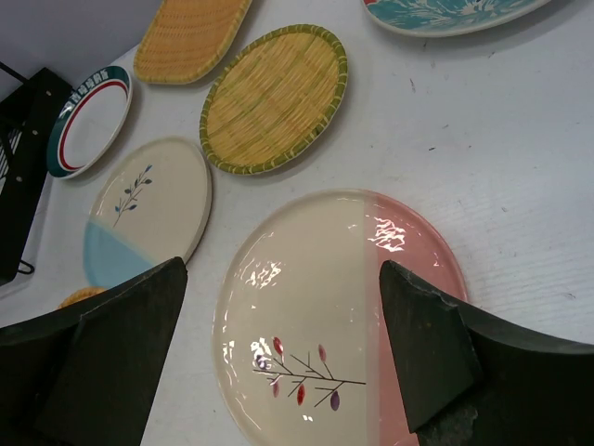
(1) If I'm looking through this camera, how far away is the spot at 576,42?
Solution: 0.26 m
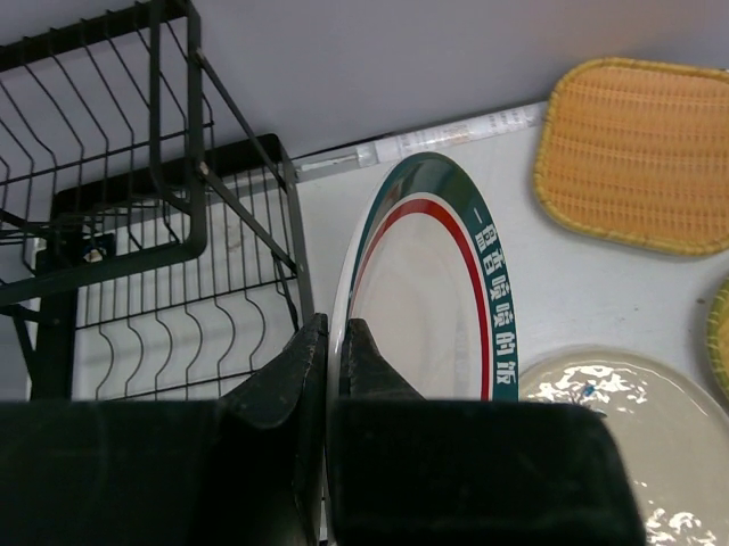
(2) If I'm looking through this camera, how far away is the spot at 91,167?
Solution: 0.50 m
